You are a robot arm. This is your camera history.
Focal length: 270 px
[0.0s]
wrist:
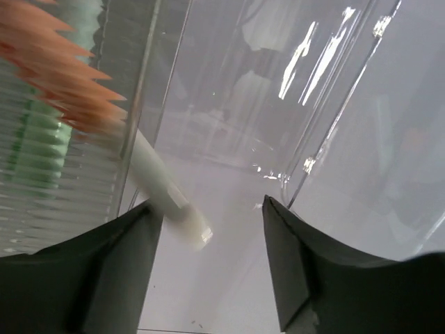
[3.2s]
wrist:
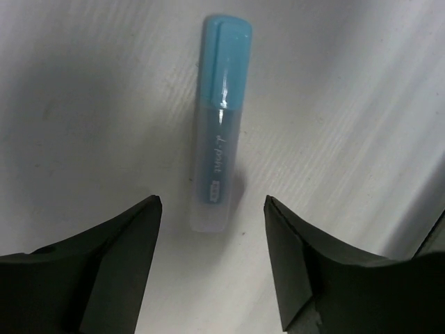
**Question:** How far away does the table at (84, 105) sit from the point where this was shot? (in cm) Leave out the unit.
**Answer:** 13.7

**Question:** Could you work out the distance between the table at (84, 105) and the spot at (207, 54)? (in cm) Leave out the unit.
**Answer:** 6.7

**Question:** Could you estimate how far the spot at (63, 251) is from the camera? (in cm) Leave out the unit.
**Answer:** 7.2

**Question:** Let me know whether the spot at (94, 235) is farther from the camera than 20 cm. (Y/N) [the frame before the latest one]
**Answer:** N.

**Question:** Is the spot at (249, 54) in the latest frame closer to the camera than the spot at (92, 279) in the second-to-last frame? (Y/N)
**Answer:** N.

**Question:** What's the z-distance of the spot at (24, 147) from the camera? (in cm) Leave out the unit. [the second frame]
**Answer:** 13.6

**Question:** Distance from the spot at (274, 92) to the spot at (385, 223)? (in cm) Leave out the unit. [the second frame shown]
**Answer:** 14.3

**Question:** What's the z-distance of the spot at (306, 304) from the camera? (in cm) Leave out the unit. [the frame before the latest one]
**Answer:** 7.6

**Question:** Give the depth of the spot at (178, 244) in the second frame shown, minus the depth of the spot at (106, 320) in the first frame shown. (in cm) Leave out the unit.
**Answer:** 9.1

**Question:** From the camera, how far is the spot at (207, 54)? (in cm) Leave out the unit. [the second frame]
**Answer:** 13.8

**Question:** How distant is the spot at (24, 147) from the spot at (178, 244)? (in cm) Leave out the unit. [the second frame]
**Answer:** 10.0

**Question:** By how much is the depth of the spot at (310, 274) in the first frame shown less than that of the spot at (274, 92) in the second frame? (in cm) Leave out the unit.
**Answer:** 8.8

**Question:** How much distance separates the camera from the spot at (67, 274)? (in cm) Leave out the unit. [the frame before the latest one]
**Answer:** 6.2

